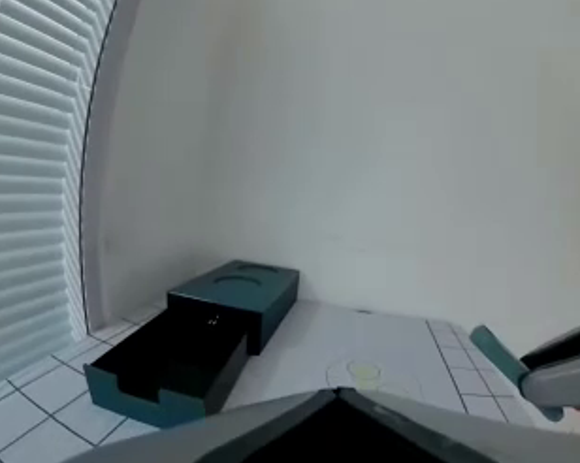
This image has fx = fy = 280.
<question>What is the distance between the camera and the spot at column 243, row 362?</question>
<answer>Estimated at 32.8 cm.</answer>
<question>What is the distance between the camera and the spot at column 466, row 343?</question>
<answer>Estimated at 42.0 cm.</answer>
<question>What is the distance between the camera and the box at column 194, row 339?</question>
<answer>Estimated at 38.0 cm.</answer>
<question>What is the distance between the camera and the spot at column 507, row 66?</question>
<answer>Estimated at 45.3 cm.</answer>
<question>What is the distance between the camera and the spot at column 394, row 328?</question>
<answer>Estimated at 47.7 cm.</answer>
